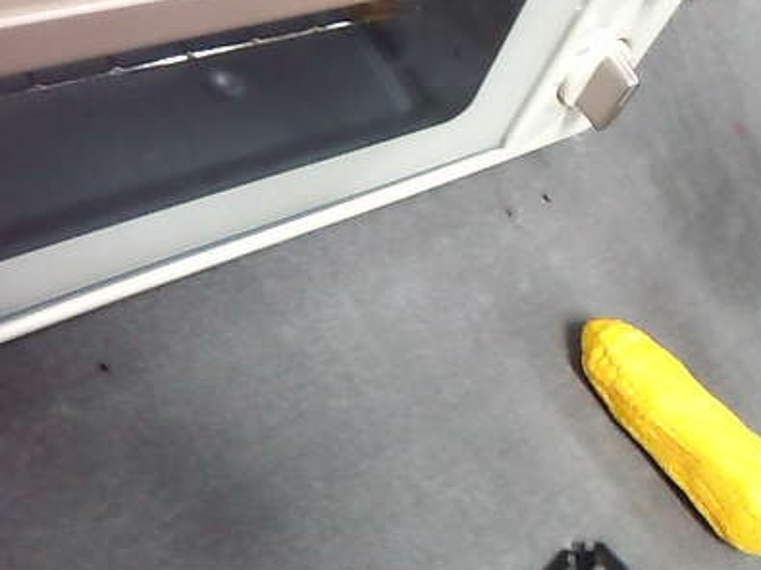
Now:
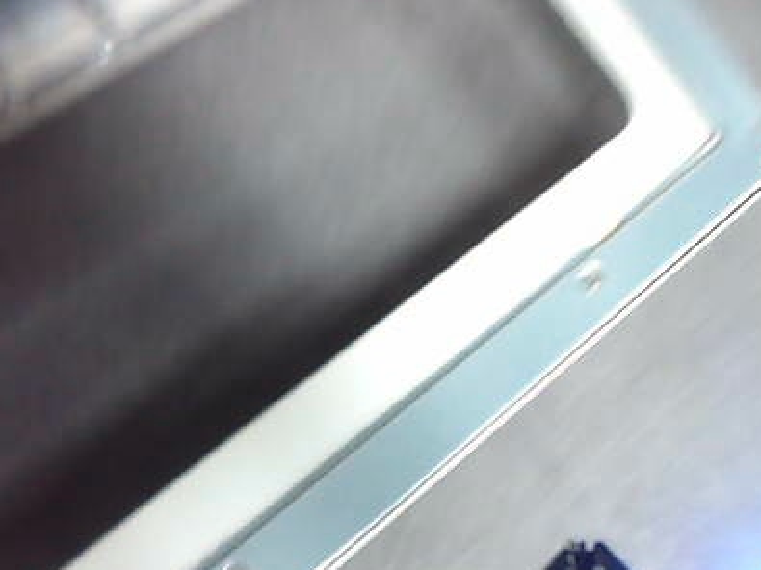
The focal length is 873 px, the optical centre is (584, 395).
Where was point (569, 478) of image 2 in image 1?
out of view
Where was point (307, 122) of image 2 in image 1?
[359, 380]
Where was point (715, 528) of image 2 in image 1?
out of view
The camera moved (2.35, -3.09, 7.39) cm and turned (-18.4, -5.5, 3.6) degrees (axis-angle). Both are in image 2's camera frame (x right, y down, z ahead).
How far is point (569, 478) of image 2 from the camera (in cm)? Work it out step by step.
In image 1: out of view, so can't triangulate
Estimated depth ≈ 28.7 cm
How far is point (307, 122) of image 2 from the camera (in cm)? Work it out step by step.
In image 1: (359, 380)
Lens distortion: small
Corrected for the turn = (359, 380) rotated by (18.4, 5.5, -3.6) degrees = (427, 104)
Disparity in x = 427 - 307 = 120 px
Pixels from centre = 427 - 584 = -157 px
Depth = (focal length · move right - pixels from centre · move ahead) / disparity = (873 · 2.35 - (-157) · 7.39) / 120 = (2051.55 - (-1160.23)) / 120 = 3211.78 / 120 = 26.8 cm
